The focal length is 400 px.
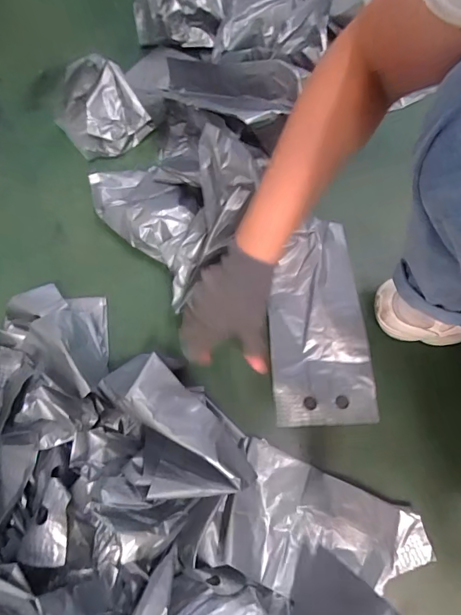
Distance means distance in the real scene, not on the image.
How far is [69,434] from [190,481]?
15.8 cm

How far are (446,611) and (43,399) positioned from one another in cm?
54.8

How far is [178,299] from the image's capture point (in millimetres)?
561

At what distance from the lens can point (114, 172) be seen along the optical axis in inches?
25.33

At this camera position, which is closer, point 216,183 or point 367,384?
point 216,183

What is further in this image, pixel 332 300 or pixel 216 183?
pixel 332 300

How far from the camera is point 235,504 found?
1.613 ft

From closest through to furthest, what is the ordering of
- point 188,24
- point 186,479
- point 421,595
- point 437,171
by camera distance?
1. point 437,171
2. point 186,479
3. point 421,595
4. point 188,24

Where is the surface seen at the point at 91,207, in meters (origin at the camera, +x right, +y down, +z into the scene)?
(-0.215, -0.154, 0.621)

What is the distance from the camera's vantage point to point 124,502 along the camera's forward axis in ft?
1.342

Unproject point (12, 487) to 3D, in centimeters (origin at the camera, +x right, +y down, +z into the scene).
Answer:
(-25.0, 20.7, 46.2)

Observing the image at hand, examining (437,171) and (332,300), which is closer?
(437,171)

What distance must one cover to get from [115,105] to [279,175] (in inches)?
16.39

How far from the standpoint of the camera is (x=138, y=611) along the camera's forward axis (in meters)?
0.392

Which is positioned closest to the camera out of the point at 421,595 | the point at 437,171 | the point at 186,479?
the point at 437,171

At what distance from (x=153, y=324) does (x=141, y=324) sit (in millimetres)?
21

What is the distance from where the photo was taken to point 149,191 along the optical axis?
63.5 cm

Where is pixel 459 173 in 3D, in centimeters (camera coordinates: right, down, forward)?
(12.7, -7.4, 22.2)

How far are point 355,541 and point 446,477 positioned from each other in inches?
5.83

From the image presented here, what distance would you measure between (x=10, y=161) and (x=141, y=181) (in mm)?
243

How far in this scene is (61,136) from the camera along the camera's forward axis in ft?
2.264

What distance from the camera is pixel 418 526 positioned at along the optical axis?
0.501 meters

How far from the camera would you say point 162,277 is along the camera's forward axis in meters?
0.593
